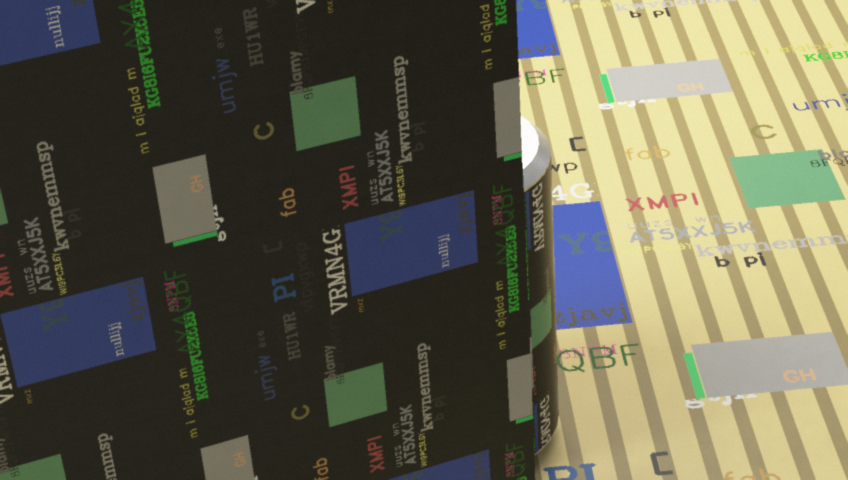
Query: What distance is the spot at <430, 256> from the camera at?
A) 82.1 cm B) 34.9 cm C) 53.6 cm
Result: C
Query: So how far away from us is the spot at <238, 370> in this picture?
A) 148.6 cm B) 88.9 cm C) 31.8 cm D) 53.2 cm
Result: D
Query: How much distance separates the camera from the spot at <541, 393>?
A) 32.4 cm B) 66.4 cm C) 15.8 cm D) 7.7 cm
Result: B
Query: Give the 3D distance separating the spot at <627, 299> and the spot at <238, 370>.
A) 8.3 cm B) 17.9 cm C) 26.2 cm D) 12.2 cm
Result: C
